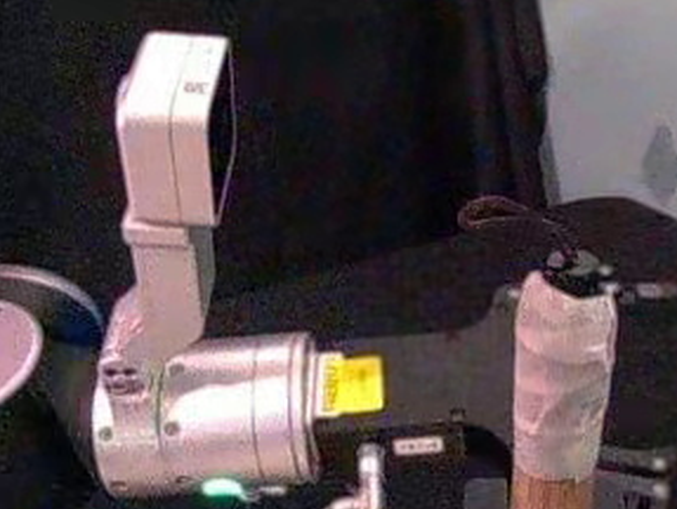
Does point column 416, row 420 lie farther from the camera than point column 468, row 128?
no
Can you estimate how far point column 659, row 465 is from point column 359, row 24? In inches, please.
around 26.9 in
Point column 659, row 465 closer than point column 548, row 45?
yes
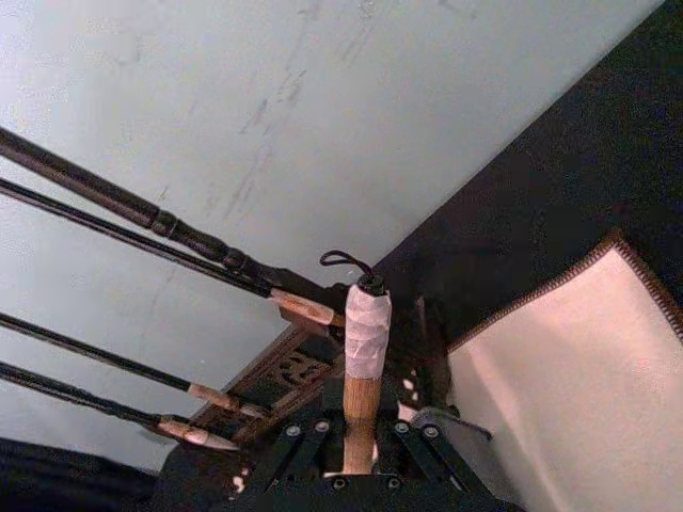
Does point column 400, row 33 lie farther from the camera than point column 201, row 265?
yes
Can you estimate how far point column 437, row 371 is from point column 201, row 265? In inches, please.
around 6.3 in
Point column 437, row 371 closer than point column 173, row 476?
yes
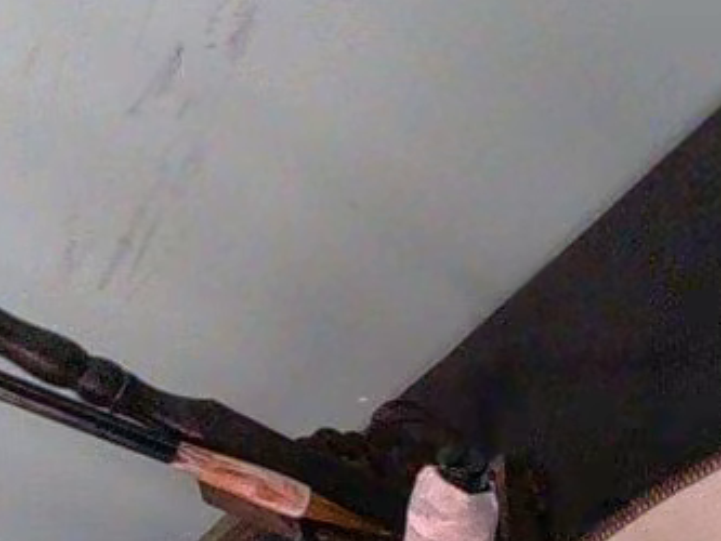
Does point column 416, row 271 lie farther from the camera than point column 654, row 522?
yes
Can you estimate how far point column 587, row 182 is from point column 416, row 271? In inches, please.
around 3.4 in
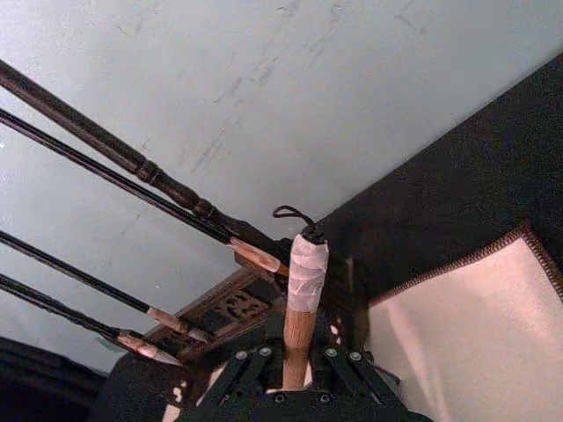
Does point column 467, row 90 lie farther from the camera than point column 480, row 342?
yes
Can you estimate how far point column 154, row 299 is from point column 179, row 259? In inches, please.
around 6.0 in
